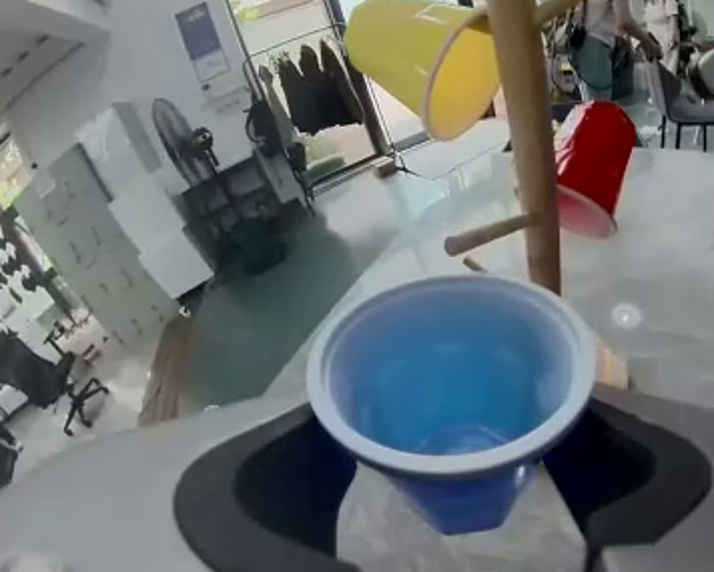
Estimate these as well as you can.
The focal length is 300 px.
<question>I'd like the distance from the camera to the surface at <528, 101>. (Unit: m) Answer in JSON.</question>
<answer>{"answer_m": 0.09}</answer>
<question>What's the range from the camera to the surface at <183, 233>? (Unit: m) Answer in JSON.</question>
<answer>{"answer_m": 2.53}</answer>
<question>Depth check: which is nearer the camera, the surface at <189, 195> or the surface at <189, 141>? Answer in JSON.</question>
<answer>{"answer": "surface at <189, 141>"}</answer>
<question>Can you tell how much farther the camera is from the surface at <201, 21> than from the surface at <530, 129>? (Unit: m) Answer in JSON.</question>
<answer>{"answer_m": 1.93}</answer>
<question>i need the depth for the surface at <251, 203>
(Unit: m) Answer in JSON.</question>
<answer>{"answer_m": 2.84}</answer>
